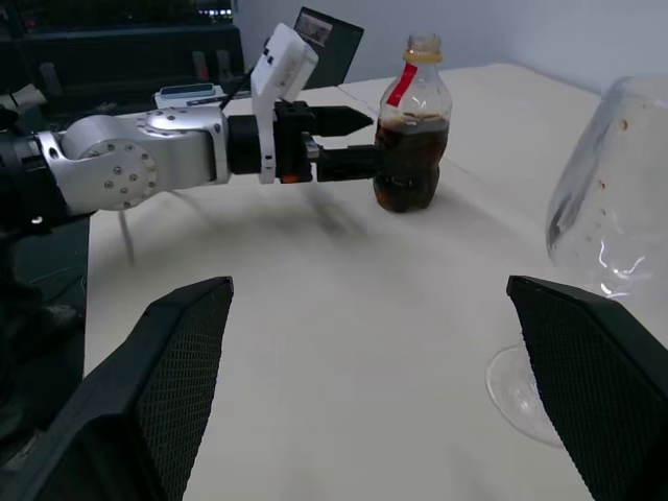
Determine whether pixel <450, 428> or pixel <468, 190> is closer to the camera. Pixel <450, 428>.
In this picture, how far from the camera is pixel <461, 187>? 433 millimeters.
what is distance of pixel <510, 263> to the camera 341 millimeters.
